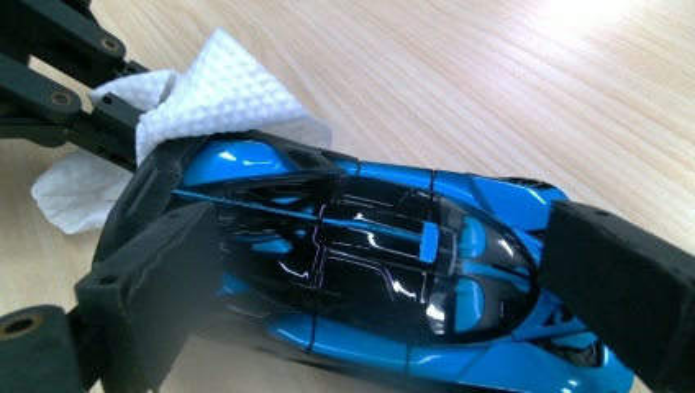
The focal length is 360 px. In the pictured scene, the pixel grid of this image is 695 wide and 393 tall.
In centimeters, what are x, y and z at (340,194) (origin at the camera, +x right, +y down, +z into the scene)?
(-0.2, -0.1, 9.9)

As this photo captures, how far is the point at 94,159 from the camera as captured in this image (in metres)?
0.134

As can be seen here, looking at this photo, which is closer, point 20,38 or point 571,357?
point 571,357

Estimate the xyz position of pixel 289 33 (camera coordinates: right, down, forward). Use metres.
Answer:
(-0.032, -0.093, 0.200)

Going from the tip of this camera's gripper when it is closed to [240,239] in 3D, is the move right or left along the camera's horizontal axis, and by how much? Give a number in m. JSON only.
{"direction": "left", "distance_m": 0.038}

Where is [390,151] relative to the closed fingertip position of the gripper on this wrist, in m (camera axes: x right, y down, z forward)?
(0.010, -0.028, 0.039)

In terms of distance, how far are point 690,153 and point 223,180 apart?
184mm

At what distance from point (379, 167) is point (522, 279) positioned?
0.172 feet

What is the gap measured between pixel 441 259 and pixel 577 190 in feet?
0.274

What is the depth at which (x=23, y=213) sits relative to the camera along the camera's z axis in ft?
0.459

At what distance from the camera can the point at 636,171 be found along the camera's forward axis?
0.142 metres

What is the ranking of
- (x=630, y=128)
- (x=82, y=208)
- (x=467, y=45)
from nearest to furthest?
(x=82, y=208) → (x=630, y=128) → (x=467, y=45)

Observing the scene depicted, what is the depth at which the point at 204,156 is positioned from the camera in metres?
0.114

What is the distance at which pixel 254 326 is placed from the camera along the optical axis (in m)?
0.091

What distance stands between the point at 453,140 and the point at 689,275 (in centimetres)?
10.4

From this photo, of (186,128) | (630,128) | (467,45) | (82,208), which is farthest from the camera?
(467,45)

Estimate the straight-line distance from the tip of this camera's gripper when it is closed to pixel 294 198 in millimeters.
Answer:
28

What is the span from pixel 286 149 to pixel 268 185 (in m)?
0.016

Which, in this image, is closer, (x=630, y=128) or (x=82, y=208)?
(x=82, y=208)

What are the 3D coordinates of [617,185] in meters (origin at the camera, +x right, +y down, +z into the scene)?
(0.106, -0.005, 0.139)

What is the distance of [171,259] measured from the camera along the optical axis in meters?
0.060

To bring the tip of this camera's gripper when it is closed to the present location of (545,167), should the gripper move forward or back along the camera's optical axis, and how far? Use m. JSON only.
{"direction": "forward", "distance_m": 0.032}

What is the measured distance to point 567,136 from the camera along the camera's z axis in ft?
0.501

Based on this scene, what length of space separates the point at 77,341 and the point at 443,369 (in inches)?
2.85

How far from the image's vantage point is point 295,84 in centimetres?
17.6

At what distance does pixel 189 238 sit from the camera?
0.220 feet

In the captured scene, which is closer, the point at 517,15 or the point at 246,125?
the point at 246,125
